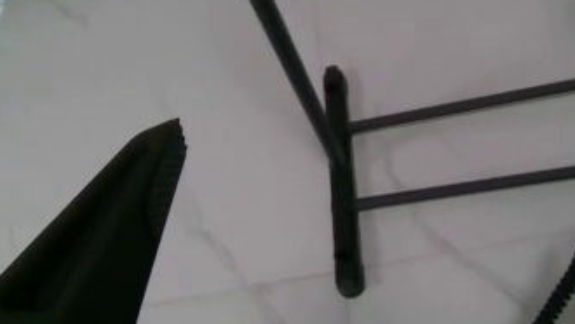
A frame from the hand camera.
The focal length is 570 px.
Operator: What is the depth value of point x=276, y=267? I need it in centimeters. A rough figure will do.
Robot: 87 cm
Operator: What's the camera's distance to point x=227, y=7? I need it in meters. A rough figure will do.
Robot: 1.20 m
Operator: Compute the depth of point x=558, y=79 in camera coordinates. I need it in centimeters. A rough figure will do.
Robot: 89 cm
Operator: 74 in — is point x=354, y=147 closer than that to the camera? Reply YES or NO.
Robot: YES
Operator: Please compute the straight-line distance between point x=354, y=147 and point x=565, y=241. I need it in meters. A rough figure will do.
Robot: 0.36 m
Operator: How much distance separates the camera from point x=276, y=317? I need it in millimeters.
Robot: 835 mm
